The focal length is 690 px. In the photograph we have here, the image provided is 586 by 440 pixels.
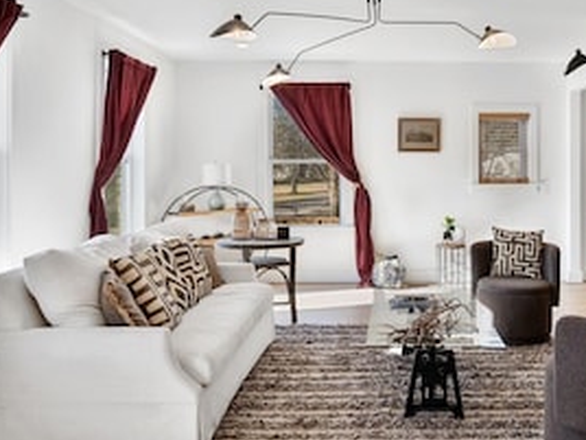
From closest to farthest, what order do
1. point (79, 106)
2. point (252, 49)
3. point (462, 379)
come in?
1. point (462, 379)
2. point (79, 106)
3. point (252, 49)

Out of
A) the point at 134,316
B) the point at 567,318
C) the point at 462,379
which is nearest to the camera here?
the point at 567,318

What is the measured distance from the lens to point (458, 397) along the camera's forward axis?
351 centimetres

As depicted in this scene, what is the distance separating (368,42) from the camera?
21.0 feet

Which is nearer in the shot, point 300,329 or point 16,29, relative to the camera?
point 16,29

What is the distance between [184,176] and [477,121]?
3.31m

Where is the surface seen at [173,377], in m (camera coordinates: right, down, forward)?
(-0.51, 0.69, 3.17)

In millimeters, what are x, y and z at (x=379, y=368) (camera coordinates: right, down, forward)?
(569, 947, 4437)

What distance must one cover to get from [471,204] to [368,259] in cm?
131

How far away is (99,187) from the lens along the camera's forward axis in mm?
5671

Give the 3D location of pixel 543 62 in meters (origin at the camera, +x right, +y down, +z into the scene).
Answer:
(2.79, -1.75, 7.33)

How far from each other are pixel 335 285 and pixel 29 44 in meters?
4.06

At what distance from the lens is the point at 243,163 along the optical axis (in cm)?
775

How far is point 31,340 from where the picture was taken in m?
3.26

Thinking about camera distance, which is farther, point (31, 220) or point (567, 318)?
point (31, 220)

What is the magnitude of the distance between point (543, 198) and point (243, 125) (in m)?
3.44

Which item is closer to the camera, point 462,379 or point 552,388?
point 552,388

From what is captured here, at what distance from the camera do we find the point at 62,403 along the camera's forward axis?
3240mm

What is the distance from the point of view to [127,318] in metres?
3.41

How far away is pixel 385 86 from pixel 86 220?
11.8ft

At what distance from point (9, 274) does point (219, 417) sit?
1.22 metres

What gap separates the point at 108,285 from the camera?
3.47 meters

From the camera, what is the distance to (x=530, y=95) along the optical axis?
7398 mm
